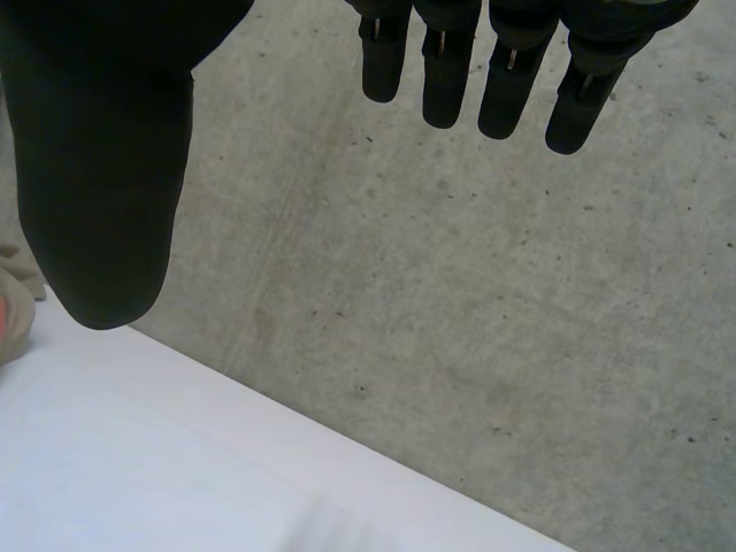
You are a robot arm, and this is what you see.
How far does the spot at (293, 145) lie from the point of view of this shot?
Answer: around 69 centimetres
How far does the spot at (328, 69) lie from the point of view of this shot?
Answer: around 68 centimetres
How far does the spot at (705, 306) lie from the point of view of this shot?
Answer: around 59 centimetres
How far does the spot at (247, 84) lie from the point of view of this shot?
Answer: around 71 centimetres
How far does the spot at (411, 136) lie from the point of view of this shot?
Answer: around 66 centimetres
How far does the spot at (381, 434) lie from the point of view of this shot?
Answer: around 68 centimetres
